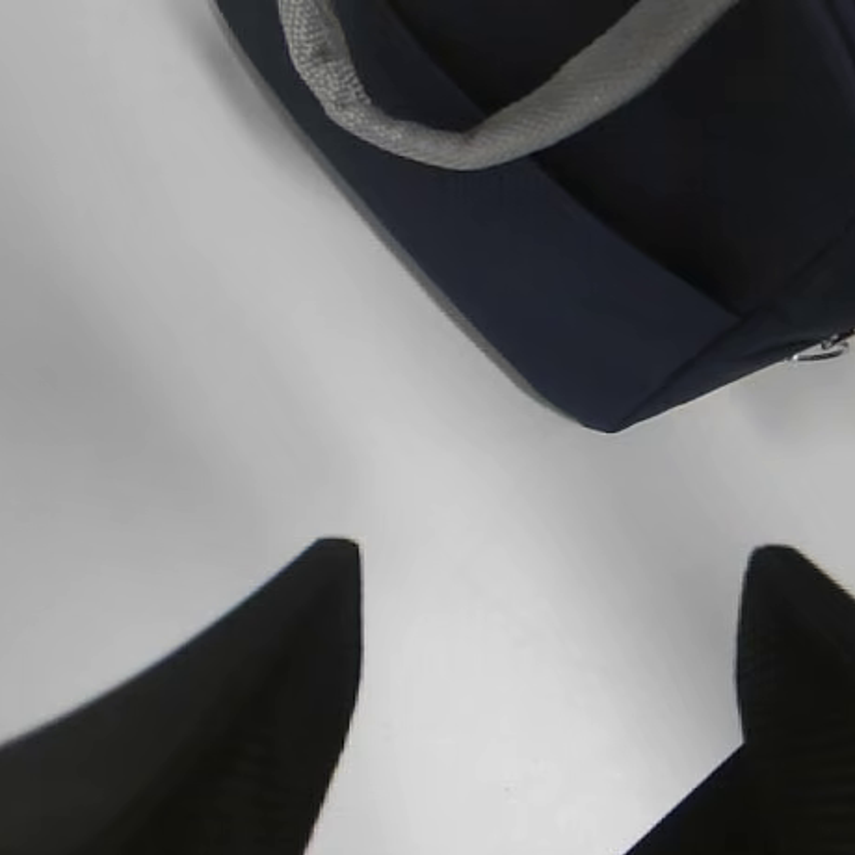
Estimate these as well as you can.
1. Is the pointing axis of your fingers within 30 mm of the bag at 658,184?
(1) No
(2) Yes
1
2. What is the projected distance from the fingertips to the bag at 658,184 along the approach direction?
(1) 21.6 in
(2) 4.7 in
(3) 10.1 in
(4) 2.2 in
2
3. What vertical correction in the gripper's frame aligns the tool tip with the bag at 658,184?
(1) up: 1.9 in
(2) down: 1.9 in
1
